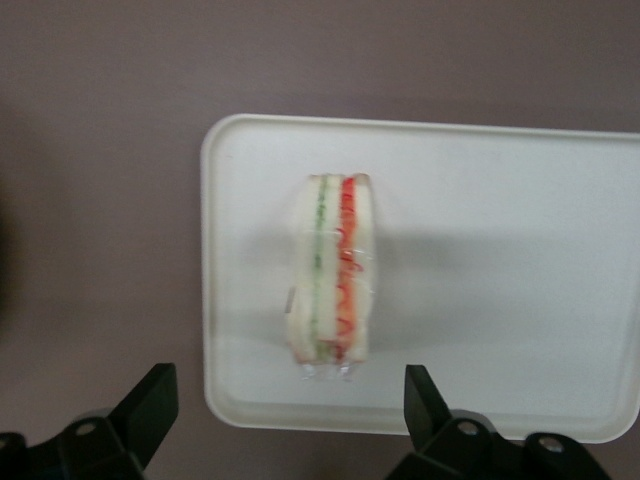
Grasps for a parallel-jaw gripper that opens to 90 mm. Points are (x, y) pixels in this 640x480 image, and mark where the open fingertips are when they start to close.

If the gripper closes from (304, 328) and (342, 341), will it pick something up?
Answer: No

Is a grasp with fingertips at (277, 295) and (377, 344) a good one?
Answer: Yes

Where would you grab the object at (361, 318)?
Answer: [[273, 307], [386, 305]]

